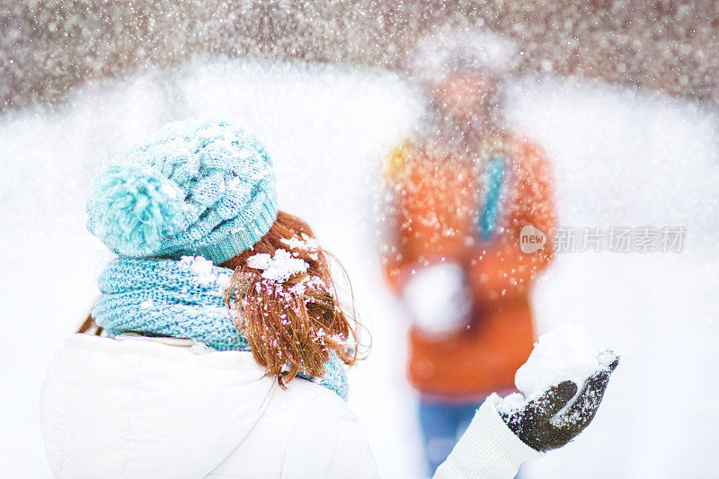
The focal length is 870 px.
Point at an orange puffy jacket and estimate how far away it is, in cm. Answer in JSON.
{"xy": [484, 262], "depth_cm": 207.8}
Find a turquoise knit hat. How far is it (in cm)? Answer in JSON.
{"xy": [186, 195], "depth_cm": 113.8}
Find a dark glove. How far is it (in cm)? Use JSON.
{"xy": [563, 423], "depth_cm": 126.6}
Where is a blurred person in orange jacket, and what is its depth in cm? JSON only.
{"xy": [466, 235], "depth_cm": 206.9}
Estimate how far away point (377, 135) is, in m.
2.045
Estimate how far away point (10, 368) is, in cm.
215.9
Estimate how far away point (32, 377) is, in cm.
215.3
